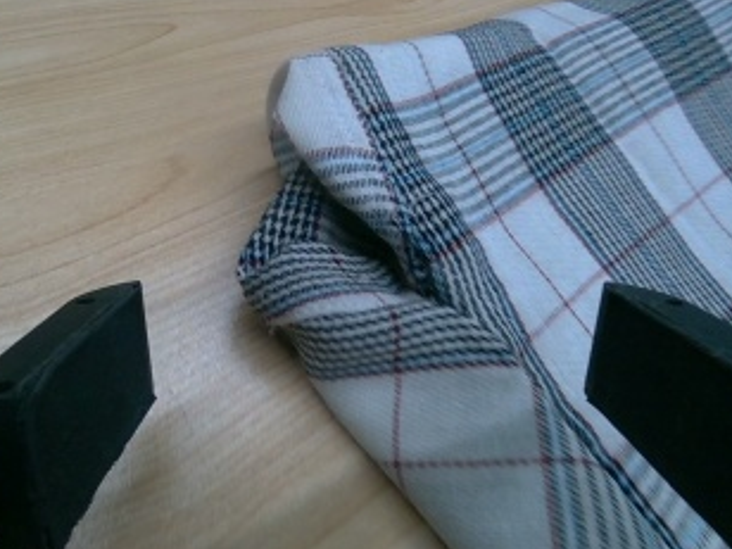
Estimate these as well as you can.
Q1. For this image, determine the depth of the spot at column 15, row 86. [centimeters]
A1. 14.6 cm

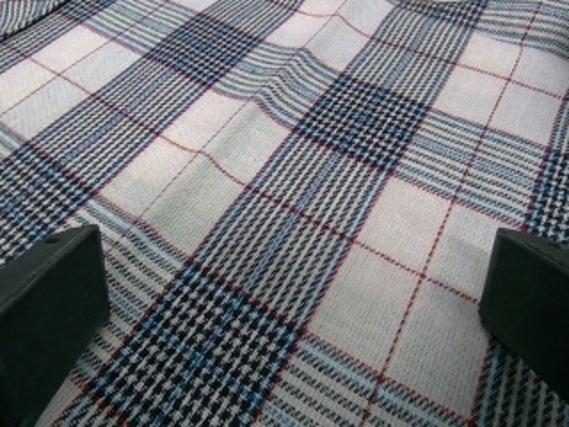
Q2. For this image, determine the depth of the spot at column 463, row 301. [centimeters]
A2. 9.8 cm

